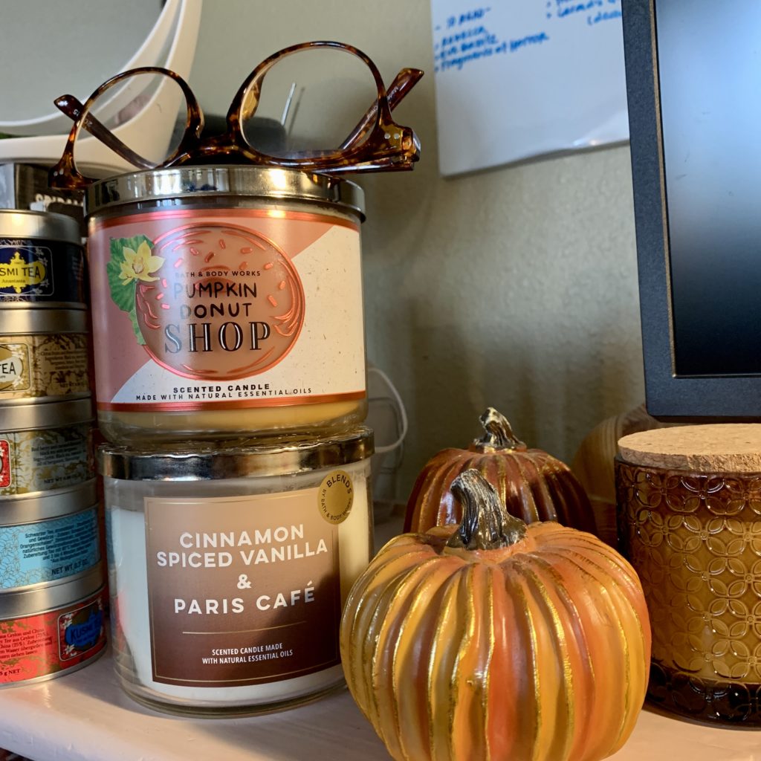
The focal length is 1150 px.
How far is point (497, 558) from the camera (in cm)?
36.4
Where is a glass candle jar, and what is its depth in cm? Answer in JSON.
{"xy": [235, 568], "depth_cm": 39.9}
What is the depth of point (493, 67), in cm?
57.6
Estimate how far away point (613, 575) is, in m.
0.36
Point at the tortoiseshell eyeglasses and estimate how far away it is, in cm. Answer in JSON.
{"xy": [241, 125], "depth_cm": 45.9}
